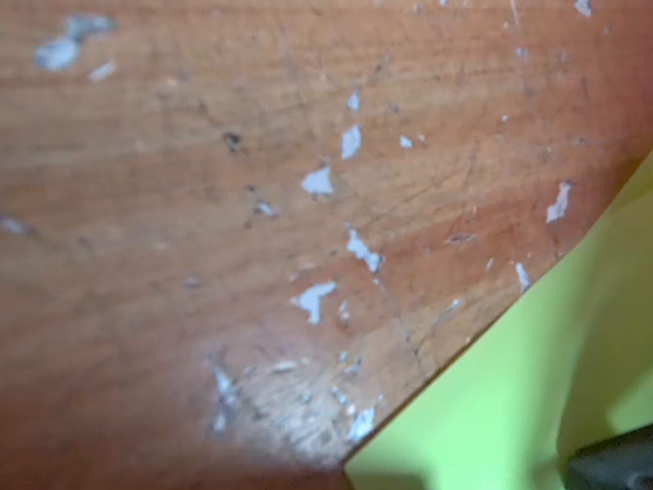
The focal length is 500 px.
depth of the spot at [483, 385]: 0.100m
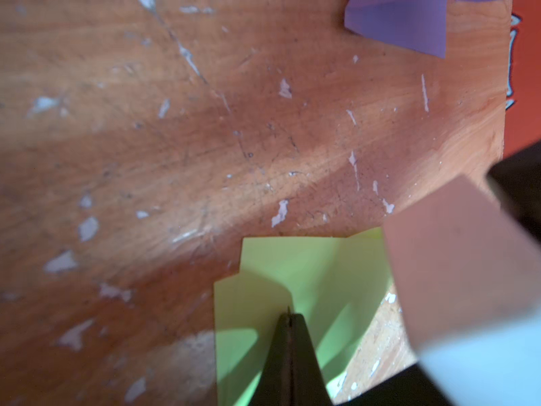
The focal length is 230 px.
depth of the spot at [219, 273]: 0.078m
